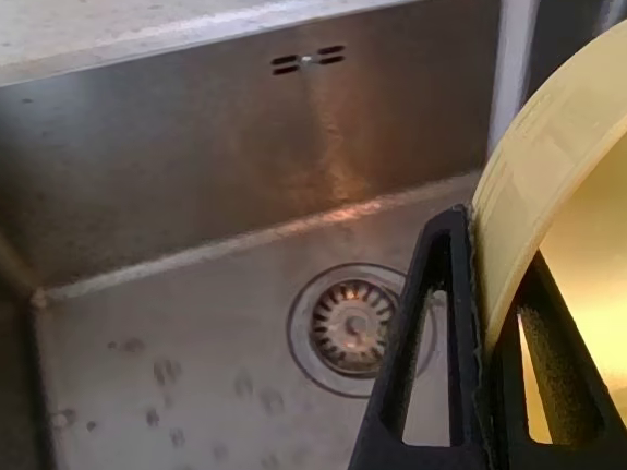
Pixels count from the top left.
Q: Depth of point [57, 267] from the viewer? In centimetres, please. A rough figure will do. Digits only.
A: 54
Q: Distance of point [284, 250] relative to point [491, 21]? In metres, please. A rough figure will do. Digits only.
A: 0.23
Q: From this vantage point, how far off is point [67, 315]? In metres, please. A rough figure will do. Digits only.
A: 0.55
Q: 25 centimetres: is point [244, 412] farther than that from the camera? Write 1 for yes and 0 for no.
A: 1
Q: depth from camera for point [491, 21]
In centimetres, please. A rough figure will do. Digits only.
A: 47
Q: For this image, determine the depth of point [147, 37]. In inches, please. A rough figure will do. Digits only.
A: 16
